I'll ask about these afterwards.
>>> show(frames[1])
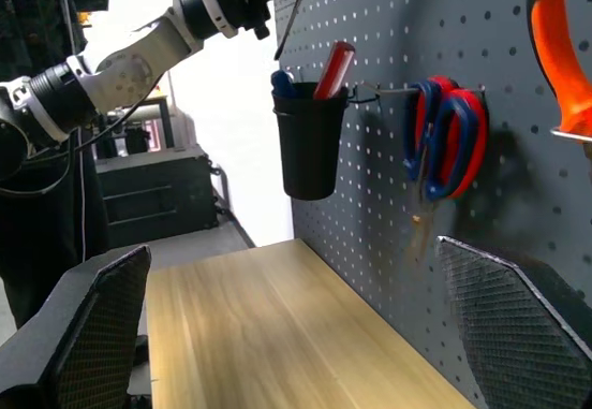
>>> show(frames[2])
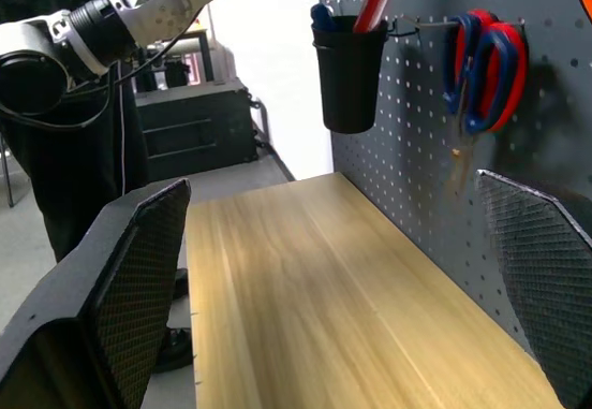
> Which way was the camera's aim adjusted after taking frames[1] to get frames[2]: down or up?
down
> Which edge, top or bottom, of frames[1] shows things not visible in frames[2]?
top
